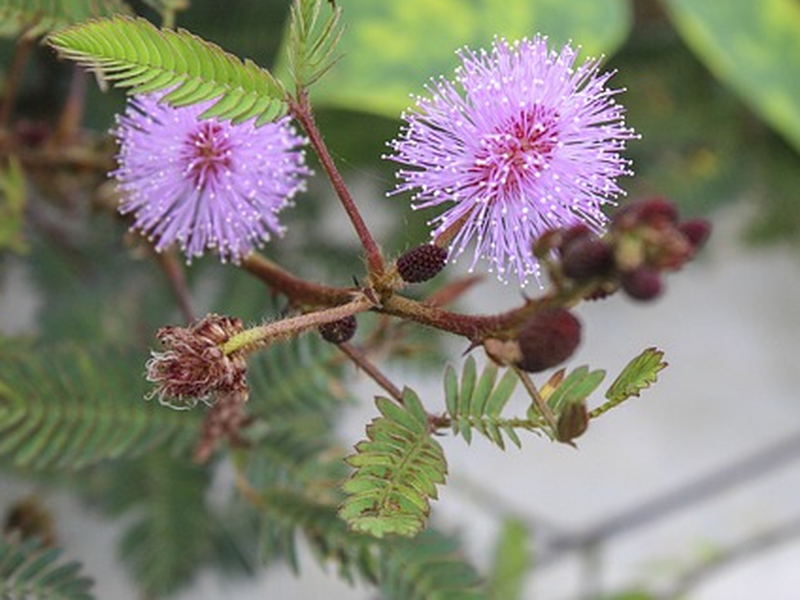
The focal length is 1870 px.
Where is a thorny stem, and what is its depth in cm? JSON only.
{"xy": [338, 185], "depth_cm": 14.4}
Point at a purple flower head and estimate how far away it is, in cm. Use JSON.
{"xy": [514, 151], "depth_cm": 15.0}
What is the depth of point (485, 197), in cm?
15.0
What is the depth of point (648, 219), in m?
0.137
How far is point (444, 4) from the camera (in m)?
0.235
